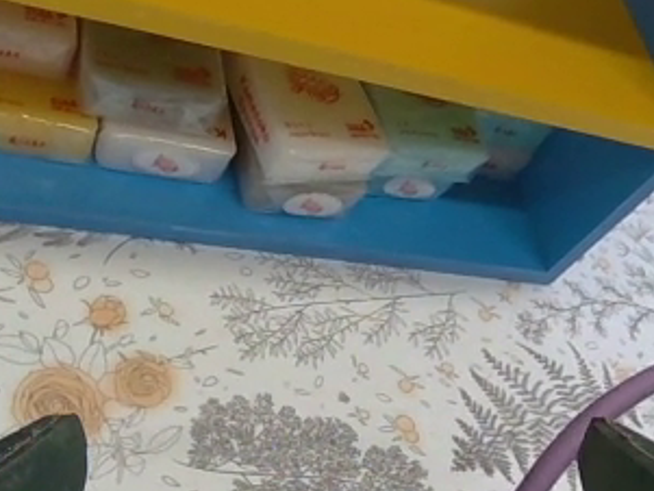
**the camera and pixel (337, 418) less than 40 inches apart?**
Yep.

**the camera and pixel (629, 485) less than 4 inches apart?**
Nope.

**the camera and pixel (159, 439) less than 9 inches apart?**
Nope.

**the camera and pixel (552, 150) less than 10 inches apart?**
Nope.

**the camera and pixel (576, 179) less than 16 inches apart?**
Nope.

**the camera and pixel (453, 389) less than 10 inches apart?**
Nope.

